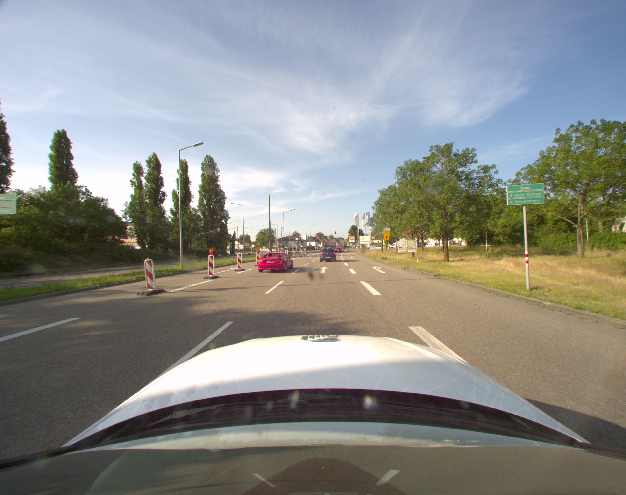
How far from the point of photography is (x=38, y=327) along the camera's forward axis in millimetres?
4774

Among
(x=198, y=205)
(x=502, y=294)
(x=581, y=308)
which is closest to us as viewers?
(x=581, y=308)

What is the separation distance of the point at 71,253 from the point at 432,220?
3944 centimetres

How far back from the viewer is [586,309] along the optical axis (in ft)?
16.7

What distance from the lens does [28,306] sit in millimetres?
6551

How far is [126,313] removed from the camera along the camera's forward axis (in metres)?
5.72

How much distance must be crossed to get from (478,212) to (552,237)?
73.2 ft

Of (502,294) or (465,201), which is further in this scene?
(465,201)

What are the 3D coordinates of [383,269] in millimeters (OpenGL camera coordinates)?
(4414, -1534, -15604)

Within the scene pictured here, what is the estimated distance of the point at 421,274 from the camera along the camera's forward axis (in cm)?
1277

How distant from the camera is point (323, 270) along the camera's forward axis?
1574 centimetres

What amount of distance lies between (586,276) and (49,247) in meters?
44.7

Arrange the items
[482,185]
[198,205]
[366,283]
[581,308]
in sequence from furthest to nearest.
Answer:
[198,205] → [482,185] → [366,283] → [581,308]

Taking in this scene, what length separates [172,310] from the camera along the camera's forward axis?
5.90m

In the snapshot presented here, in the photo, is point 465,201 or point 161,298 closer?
point 161,298

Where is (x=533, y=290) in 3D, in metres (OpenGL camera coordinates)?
(6.81, -1.37, -7.38)

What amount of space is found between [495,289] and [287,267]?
10.9 metres

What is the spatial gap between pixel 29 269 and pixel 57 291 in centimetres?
2530

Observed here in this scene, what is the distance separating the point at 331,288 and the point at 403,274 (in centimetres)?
606

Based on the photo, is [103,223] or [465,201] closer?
[465,201]

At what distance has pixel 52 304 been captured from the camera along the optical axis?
670cm

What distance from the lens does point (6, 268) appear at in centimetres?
2233

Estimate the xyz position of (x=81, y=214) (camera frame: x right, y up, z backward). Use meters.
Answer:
(-28.67, 3.76, -28.42)
